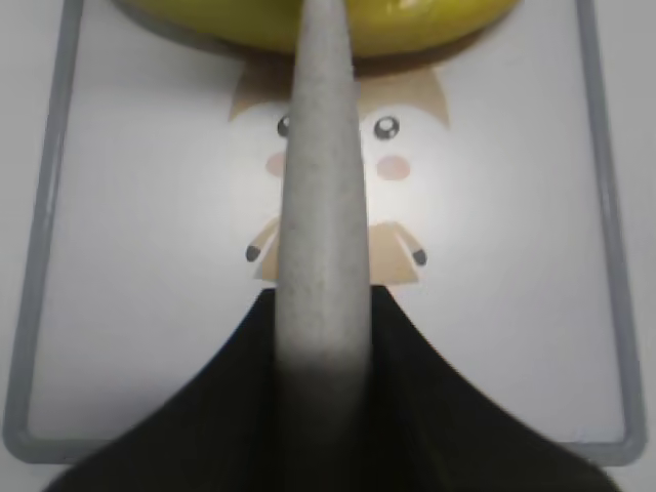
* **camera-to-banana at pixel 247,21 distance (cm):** 18.7
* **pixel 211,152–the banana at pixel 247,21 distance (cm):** 5.1
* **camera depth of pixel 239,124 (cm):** 20.3
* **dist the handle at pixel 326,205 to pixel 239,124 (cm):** 11.9
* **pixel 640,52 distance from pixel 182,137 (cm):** 19.4
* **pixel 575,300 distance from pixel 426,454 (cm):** 15.0
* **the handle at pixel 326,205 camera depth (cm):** 9.6
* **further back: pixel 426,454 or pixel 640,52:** pixel 640,52
